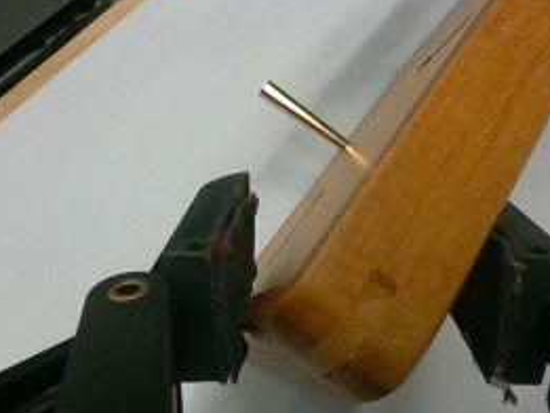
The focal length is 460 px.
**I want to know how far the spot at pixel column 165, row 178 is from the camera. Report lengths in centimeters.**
About 25.0 centimeters.

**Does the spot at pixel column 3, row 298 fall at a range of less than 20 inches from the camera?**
Yep.

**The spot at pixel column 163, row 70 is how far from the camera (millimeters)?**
About 321 millimeters.

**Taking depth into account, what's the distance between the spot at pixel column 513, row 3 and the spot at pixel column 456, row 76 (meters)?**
About 0.021 meters.

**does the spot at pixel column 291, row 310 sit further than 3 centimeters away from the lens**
Yep.

